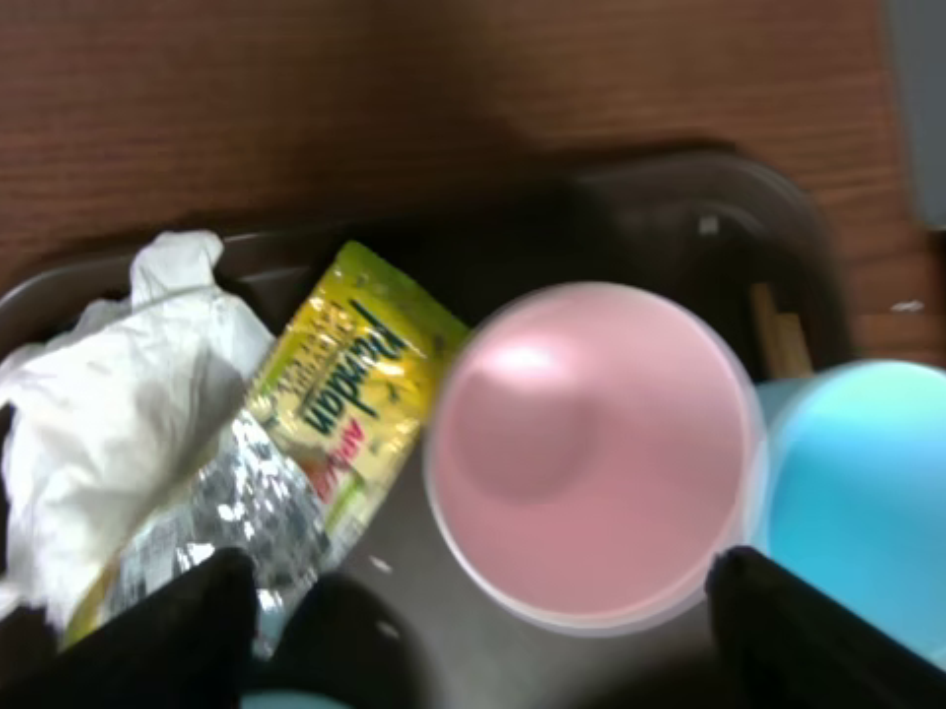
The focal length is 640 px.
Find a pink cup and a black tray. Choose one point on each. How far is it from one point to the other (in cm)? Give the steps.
Pink cup: pixel (594, 442), depth ≈ 17.0 cm
Black tray: pixel (686, 225), depth ≈ 23.6 cm
Offset in the image plane ≈ 8.4 cm
Depth offset = 23.6 - 17.0 = 6.6 cm
Straight-line distance = √(offset in the image plane² + depth offset²) = √(8.4² + 6.6²) = 10.7 cm
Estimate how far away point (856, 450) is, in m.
0.19
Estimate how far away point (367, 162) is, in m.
0.22
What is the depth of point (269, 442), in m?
0.20
